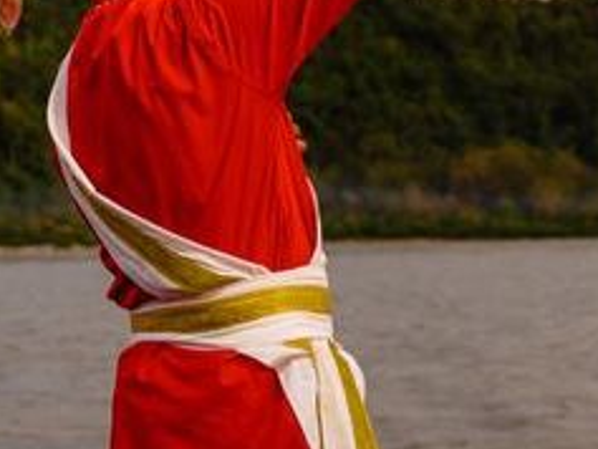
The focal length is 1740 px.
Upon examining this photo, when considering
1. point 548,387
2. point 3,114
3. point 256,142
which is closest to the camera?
point 256,142

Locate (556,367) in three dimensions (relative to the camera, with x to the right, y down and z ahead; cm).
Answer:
(623, 345, 4206)

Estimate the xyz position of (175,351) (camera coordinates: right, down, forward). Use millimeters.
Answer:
(-206, 212, 2892)

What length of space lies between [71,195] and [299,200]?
0.39 meters

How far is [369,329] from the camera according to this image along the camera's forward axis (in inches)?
2155

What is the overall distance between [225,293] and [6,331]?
5079cm

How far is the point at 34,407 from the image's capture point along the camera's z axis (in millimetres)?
30722

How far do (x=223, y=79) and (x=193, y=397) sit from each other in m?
0.53

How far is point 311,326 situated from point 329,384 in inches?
3.9

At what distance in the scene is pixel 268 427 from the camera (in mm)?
2812

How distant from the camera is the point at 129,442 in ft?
9.63

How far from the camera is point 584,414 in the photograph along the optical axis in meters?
31.7

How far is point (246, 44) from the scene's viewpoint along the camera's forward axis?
272cm

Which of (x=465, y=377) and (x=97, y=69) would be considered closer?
(x=97, y=69)

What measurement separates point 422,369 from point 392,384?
411 centimetres

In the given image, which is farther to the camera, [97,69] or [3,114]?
[3,114]

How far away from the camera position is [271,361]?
283 cm

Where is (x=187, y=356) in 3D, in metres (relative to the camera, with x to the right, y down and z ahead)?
(-0.18, 0.22, 2.87)

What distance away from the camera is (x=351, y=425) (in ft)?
9.40

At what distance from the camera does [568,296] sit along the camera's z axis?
70.1 m

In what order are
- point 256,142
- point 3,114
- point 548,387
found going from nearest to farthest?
point 256,142
point 548,387
point 3,114

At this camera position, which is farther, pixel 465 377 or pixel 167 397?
pixel 465 377

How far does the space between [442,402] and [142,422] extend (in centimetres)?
3158
